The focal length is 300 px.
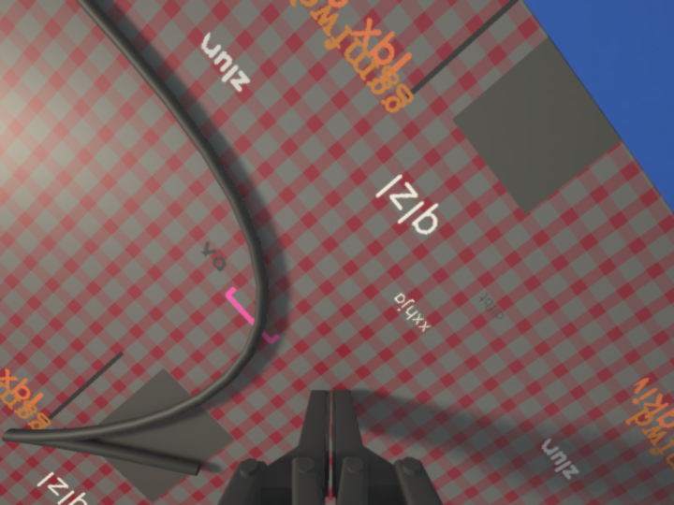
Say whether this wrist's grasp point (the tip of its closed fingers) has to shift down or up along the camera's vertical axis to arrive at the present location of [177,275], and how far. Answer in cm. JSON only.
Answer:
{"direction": "up", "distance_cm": 5.4}

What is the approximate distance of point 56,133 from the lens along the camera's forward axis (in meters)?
0.11

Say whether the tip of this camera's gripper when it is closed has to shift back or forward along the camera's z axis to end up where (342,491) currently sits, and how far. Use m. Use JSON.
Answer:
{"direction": "back", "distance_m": 0.048}

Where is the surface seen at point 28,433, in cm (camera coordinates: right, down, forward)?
(-13.3, 7.8, 13.0)

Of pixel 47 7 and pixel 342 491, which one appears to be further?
pixel 47 7

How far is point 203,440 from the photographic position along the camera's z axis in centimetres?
13.1

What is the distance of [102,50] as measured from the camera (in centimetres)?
10.6

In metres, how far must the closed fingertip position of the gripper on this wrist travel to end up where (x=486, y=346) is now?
0.07

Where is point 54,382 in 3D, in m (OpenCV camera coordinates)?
(-0.121, 0.056, 0.129)

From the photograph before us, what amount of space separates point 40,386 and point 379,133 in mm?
176

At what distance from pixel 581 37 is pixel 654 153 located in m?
0.38

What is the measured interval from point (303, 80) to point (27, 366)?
0.16m

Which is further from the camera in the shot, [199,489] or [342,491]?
[199,489]

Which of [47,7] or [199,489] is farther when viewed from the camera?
[199,489]

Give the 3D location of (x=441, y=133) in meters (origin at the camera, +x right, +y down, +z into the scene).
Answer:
(0.037, -0.042, 0.105)

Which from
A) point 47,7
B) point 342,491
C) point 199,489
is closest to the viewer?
point 342,491

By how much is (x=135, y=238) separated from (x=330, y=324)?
8.3 cm

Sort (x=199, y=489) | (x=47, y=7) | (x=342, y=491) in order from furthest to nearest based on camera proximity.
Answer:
(x=199, y=489) > (x=47, y=7) > (x=342, y=491)

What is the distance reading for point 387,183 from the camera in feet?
0.36

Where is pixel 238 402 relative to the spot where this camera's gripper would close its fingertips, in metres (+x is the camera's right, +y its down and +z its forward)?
(-0.039, 0.001, 0.006)

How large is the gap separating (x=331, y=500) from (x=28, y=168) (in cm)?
18.3

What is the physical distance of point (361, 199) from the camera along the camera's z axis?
0.11 meters

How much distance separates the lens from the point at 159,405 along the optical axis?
0.13 metres

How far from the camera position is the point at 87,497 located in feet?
0.46

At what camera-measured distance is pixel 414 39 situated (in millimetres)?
101

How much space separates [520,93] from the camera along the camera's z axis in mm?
102
